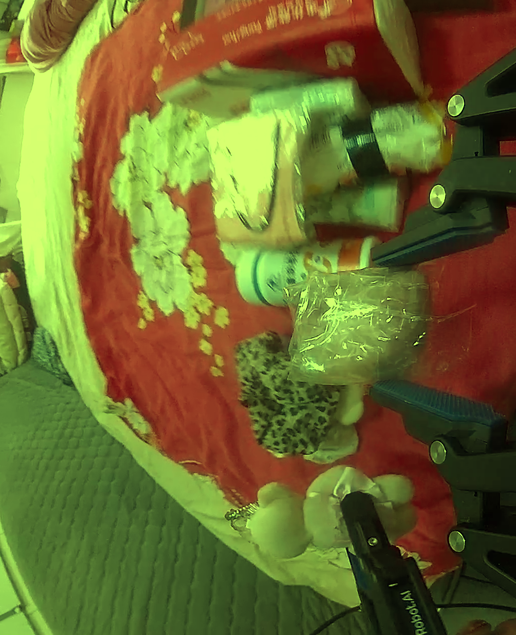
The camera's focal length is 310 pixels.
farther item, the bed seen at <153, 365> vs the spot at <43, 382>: The spot at <43, 382>.
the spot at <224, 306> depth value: 32.9 centimetres.
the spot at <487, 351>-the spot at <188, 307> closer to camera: The spot at <487, 351>.
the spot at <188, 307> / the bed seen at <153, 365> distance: 16.9 centimetres.
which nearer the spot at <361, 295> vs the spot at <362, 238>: The spot at <361, 295>.
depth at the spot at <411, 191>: 17.5 centimetres.
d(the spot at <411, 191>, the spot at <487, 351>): 11.5 centimetres.
